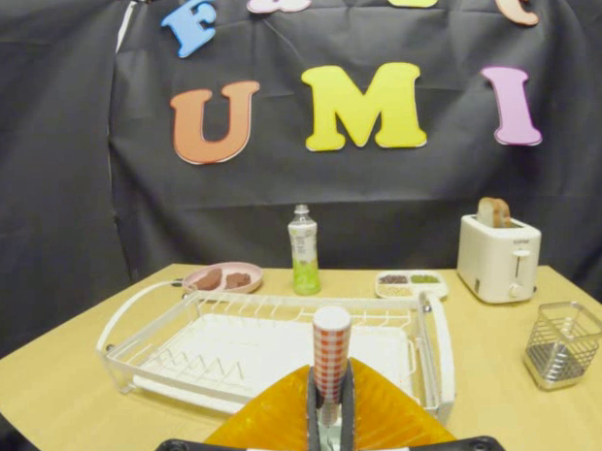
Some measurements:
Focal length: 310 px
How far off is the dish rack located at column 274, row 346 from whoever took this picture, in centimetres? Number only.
44.1
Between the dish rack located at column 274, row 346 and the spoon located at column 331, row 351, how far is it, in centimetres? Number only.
37.7
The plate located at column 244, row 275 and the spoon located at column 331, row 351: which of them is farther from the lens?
plate
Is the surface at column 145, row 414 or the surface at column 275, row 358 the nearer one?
surface at column 145, row 414
